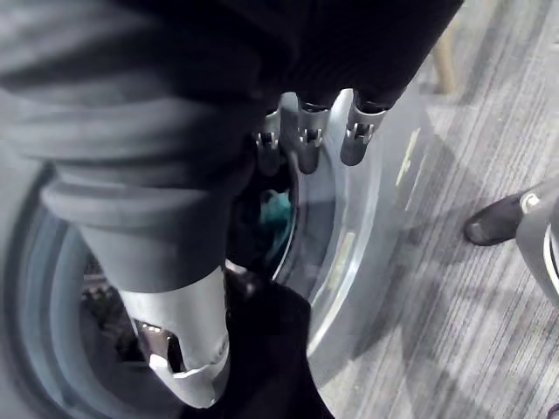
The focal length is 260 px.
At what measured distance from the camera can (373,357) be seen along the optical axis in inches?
23.58

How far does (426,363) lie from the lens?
21.29 inches

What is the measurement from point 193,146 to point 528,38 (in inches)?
28.84

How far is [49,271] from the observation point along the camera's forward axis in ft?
0.457

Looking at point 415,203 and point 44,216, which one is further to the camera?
point 415,203

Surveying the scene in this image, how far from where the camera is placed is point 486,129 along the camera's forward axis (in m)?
0.507

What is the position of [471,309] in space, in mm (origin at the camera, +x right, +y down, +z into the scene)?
(382, 172, 506)

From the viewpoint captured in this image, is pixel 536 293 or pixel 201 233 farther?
pixel 536 293

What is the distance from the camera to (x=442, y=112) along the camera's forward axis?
0.551m

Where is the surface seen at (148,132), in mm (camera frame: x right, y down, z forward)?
(-21, -15, 44)

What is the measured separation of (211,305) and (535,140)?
0.649 metres

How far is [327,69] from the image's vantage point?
7.4cm

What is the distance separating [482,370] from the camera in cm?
48.9

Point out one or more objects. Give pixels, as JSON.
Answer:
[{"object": "dark drum", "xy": [88, 305]}]

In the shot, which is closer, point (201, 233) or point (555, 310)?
point (201, 233)

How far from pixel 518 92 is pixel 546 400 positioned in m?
0.554

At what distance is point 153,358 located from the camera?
2.99 inches

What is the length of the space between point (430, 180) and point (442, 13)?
575 millimetres
